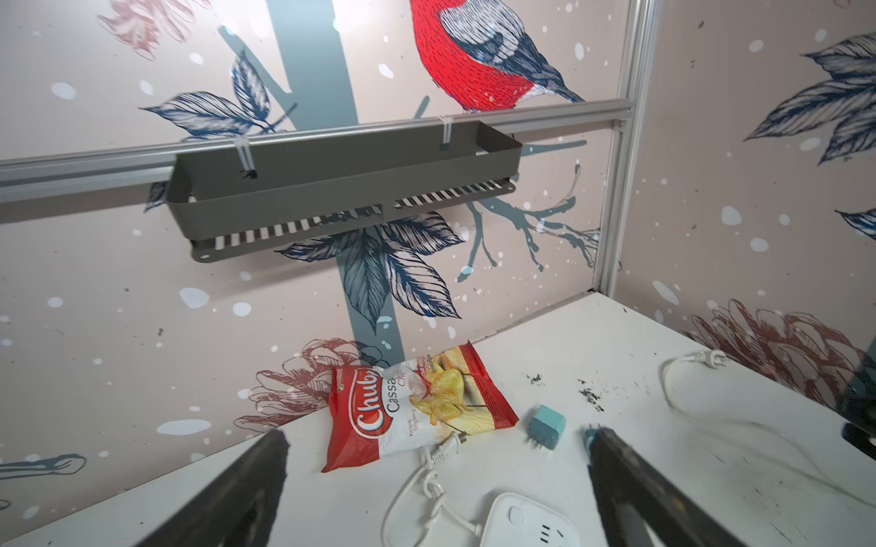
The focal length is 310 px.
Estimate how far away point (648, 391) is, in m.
0.522
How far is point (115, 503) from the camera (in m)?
0.435
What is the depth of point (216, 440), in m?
0.509
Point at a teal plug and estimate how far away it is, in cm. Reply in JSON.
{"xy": [545, 426], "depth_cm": 45.2}
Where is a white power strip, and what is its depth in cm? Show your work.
Pixel: (521, 523)
Endpoints: (487, 519), (568, 519)
Apparent span = 568 - 487 = 81 px
True span ~ 9.1 cm
Depth = focal length * true span / apparent span = 310 * 9.1 / 81 = 34.8 cm
